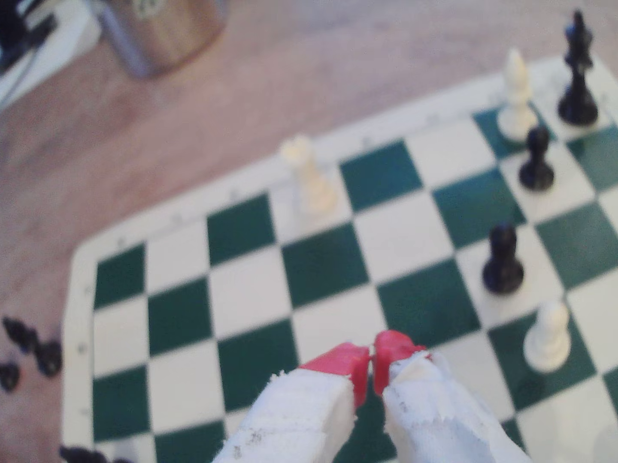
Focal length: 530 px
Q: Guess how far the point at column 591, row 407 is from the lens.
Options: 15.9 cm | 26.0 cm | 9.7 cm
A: 15.9 cm
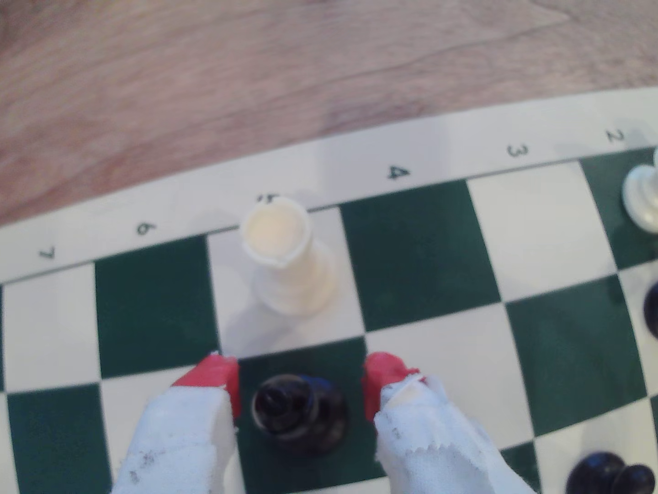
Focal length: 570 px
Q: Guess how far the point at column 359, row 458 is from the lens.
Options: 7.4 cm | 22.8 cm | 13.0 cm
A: 13.0 cm
